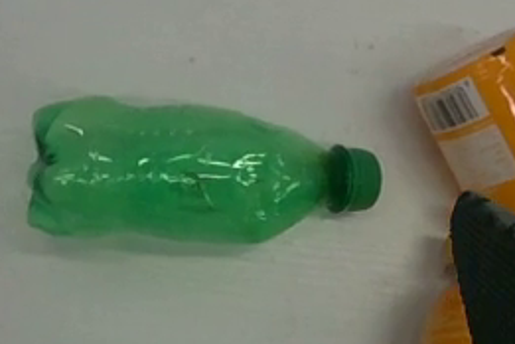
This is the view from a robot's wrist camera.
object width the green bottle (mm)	58
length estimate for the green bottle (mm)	156
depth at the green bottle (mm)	326
